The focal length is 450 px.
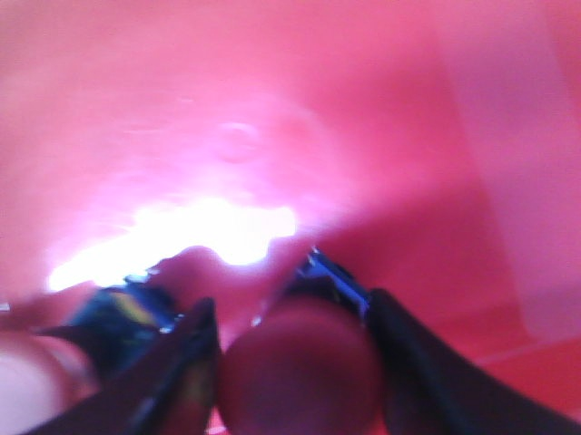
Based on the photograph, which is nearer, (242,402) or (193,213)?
(242,402)

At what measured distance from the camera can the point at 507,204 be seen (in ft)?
0.532

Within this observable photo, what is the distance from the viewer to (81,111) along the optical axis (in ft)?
0.578

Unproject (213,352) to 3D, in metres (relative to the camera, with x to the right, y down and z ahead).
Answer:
(-0.014, 0.028, 0.085)

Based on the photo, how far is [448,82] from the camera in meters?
0.162

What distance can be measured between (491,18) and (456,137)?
0.043 metres

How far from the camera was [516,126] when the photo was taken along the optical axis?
0.160 meters

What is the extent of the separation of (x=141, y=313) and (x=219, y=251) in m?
0.038

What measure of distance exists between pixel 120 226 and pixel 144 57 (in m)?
0.066

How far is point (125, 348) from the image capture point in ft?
0.460

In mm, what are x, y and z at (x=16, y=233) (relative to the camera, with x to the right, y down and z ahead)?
(-109, 11, 181)

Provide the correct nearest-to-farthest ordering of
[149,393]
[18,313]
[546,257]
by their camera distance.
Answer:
[149,393], [546,257], [18,313]

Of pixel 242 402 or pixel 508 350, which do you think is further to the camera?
pixel 508 350

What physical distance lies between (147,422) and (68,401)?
0.054m

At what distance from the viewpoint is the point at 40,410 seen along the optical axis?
4.00 inches

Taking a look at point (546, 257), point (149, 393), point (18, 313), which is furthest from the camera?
point (18, 313)

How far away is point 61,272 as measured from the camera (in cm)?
18.0

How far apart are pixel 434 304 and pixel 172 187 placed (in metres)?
0.109

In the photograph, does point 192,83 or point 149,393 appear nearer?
point 149,393

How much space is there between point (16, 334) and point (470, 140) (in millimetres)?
152

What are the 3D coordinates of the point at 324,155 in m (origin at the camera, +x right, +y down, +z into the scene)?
(0.014, -0.019, 0.168)

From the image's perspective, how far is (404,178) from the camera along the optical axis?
0.165m

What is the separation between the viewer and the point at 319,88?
0.546 feet
